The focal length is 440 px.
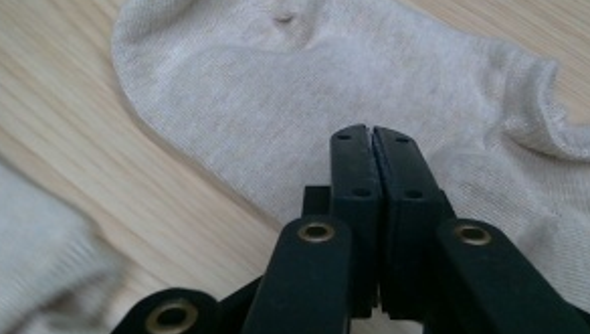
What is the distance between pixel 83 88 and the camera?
0.131 meters

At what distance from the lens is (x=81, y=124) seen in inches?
4.92

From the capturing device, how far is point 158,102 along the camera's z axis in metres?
0.125

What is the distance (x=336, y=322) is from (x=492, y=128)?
8.8cm

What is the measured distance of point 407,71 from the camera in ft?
0.419

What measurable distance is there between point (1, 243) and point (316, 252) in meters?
0.085

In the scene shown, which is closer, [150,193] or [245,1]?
[150,193]

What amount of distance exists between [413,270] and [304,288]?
0.025 metres

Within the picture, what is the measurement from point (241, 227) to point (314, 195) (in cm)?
3.3

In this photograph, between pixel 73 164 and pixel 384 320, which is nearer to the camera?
pixel 384 320

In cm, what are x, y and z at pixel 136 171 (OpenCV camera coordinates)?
(-4.1, 0.1, 11.8)

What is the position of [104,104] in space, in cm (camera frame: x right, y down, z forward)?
(-5.3, -1.8, 12.8)

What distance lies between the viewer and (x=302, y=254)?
0.213 ft

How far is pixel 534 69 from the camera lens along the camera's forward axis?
4.89 inches

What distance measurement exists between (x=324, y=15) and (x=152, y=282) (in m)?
0.091

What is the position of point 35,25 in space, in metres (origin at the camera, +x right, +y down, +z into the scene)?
(-0.081, -0.044, 0.142)

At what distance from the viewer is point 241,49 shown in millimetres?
131

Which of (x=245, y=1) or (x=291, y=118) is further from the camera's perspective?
(x=245, y=1)

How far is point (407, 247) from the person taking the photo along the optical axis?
0.243 feet

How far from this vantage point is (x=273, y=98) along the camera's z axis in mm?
117

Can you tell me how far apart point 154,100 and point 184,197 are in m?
0.031
